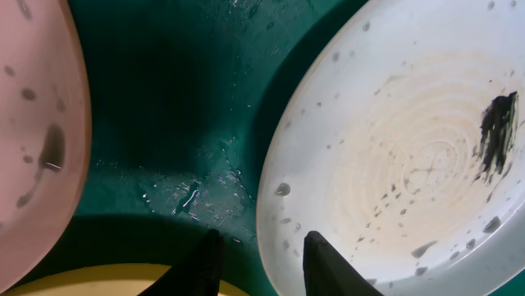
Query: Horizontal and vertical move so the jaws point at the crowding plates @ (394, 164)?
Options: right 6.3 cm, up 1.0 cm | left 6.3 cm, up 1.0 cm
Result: right 6.3 cm, up 1.0 cm
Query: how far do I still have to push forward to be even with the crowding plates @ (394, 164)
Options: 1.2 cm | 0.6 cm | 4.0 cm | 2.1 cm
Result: 4.0 cm
